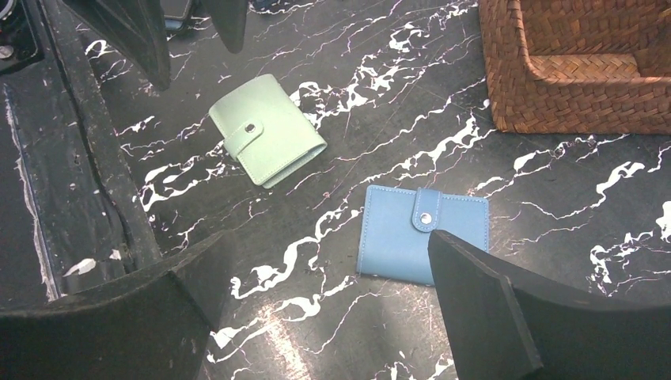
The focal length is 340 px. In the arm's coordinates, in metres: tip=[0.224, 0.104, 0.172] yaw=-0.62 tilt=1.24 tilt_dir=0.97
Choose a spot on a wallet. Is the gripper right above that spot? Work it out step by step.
Wallet: at (273, 142)
Spot straight below the gripper: (344, 281)
Gap right in the image: about -0.065 m
Gap up in the image: about 0.128 m
Image right, in the arm's axes = (cos(yaw), sin(yaw)) = (cos(-0.62), sin(-0.62)) = (0.814, -0.581)
Image up, in the arm's axes = (-sin(yaw), cos(yaw)) = (0.581, 0.814)
Move = gap right * image right + gap up * image up = -0.065 * (0.814, -0.581) + 0.128 * (0.581, 0.814) = (0.021, 0.142) m
New position = tip + move = (0.224, 0.104) + (0.021, 0.142) = (0.245, 0.246) m
Distance to move = sqrt(0.021^2 + 0.142^2) = 0.144 m
Lined up (within 0.02 m)? 0.144 >= 0.02, so no
